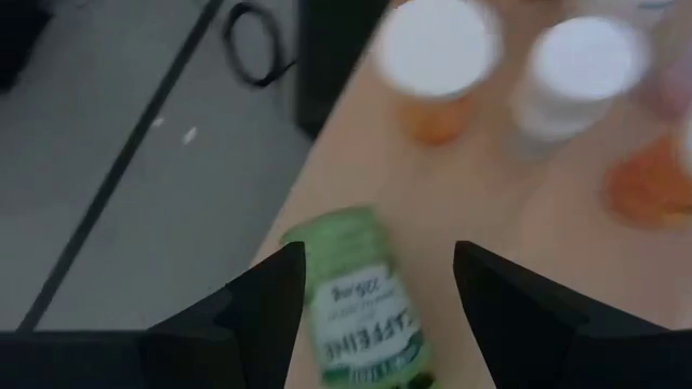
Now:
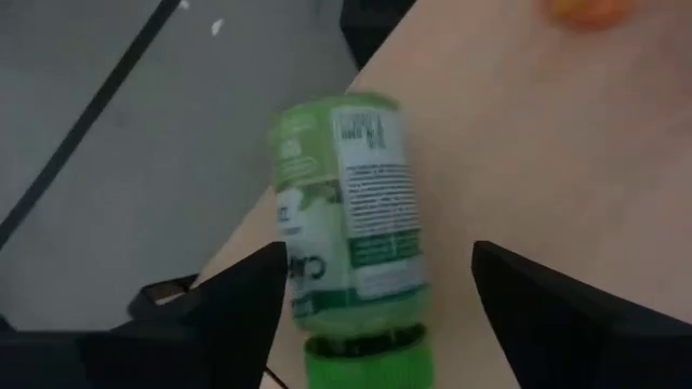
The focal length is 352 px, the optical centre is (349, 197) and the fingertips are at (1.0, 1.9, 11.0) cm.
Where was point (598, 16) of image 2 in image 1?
[439, 137]
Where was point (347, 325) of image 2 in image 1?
out of view
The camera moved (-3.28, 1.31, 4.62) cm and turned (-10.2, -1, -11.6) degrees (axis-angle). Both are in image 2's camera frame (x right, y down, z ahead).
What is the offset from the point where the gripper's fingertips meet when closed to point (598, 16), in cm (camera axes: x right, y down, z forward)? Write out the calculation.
Same point in image 1: (439, 137)
Lens distortion: small
Corrected for the turn = (439, 137) rotated by (10.2, 1, 11.6) degrees = (467, 91)
Parallax in x = 467 - 598 = -131 px
Pixels from centre = 467 - 349 = 118 px
Depth = (focal length * move right - pixels from centre * move ahead) / parallax = (352 * (-3.28) - 118 * 4.62) / (-131) = (-1154.56 - 545.16) / (-131) = -1699.72 / (-131) = 13.0 cm
Right of the camera ≈ 9.4 cm
Down from the camera ≈ -6.8 cm
From the fingertips = (right, down, depth) - fingertips = (9.4, -6.8, 13.0) - (1.0, 1.9, 11.0) = (8.4, -8.7, 2.0) cm
Between the fingers? no
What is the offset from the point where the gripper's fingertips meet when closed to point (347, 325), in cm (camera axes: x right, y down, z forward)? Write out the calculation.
Same point in image 1: out of view, so can't triangulate
Depth ≈ 9.9 cm
Right of the camera = (x - centre x) * depth / focal length = (347 - 349) * 9.9 / 352 = -0.1 cm
Down from the camera = (y - centre y) * depth / focal length = (325 - 197) * 9.9 / 352 = 3.6 cm
From the fingertips = (right, down, depth) - fingertips = (-0.1, 3.6, 9.9) - (1.0, 1.9, 11.0) = (-1.1, 1.7, -1.1) cm
Between the fingers? maybe
